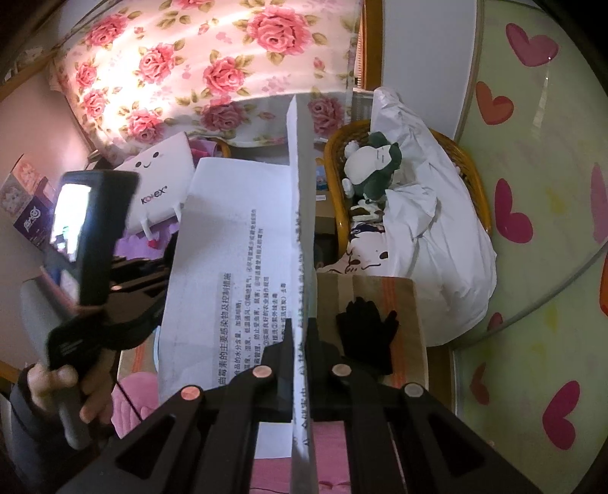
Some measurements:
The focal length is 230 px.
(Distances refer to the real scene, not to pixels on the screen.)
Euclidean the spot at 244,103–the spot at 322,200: 509 millimetres
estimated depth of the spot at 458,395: 791 millimetres
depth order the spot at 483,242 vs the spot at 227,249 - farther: the spot at 483,242
